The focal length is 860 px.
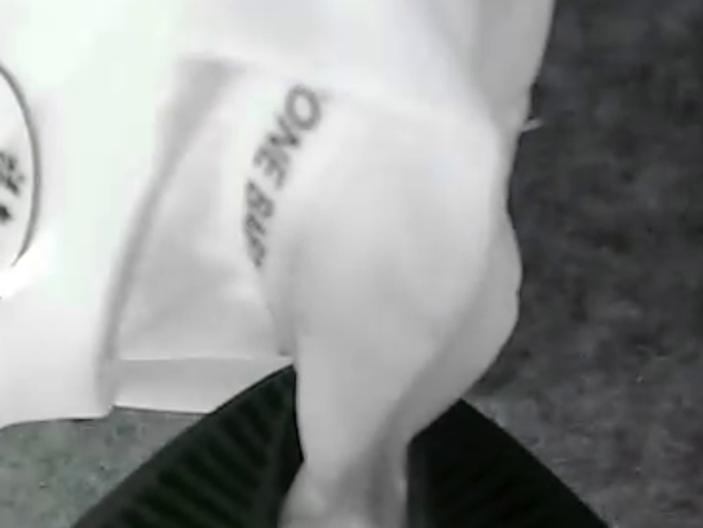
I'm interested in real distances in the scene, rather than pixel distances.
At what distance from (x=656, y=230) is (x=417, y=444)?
1.62 inches

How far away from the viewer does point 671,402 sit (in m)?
0.123

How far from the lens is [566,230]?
110mm

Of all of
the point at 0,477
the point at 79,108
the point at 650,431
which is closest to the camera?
the point at 79,108

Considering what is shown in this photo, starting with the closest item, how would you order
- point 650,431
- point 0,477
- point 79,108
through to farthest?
point 79,108
point 650,431
point 0,477

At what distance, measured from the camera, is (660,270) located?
0.110 m

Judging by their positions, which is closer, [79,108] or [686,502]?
[79,108]

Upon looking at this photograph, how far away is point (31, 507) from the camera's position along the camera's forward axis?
163 mm

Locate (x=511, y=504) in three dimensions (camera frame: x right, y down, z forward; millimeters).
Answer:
(18, 28, 99)

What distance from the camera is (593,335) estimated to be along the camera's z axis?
0.118 m

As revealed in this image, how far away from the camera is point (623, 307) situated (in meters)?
0.115

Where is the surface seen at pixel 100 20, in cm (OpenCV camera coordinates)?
(-2.7, -2.7, 9.6)

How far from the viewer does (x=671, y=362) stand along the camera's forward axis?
0.119 m

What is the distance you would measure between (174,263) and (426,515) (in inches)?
1.73

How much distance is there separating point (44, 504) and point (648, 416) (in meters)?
0.107

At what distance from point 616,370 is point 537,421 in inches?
0.60

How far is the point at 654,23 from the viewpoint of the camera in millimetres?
92

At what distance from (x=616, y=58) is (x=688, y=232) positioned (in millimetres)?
26

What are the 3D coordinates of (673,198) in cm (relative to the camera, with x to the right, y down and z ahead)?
(4.0, -0.8, 10.4)

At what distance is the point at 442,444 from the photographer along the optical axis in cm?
11.0

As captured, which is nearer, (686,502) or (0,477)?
(686,502)
